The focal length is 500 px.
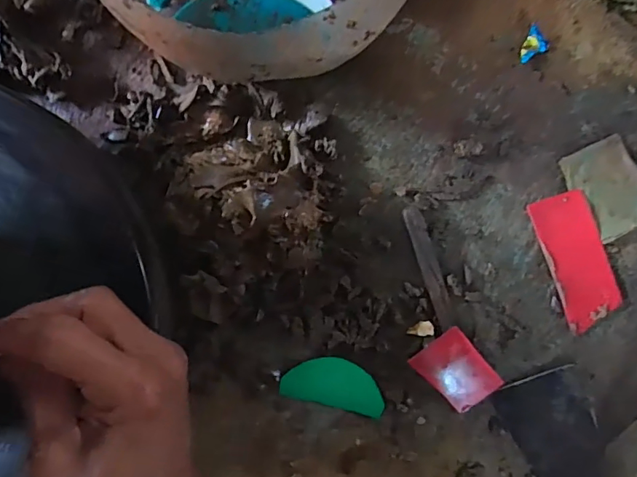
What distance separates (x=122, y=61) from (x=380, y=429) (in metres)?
0.365

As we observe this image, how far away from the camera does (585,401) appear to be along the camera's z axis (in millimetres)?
403

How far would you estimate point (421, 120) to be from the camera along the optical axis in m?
0.408

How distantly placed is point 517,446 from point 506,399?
0.038 metres

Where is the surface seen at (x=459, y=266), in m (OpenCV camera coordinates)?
(0.116, 0.023, 0.409)

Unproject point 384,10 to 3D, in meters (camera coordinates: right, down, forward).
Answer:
(0.041, -0.140, 0.306)

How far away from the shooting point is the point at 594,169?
406 mm

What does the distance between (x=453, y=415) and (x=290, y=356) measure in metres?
0.143

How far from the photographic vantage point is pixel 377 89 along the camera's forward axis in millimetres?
408

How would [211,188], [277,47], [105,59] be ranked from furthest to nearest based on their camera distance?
[105,59] → [211,188] → [277,47]

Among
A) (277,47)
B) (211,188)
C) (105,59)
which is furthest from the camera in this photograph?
(105,59)

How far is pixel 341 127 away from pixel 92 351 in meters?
0.261

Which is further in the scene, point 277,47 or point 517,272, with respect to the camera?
point 517,272

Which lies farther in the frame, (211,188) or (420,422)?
(420,422)

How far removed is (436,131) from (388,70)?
0.063 metres

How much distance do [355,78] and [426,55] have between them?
61 mm

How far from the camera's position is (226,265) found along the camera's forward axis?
14.86 inches

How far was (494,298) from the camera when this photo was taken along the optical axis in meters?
0.410

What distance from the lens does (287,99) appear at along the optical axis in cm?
40.2

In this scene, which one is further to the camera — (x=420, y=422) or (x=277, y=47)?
(x=420, y=422)

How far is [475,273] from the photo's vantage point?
40.9cm

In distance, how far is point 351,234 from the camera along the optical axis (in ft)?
1.334

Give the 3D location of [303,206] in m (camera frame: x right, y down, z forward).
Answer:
(-0.011, -0.025, 0.385)
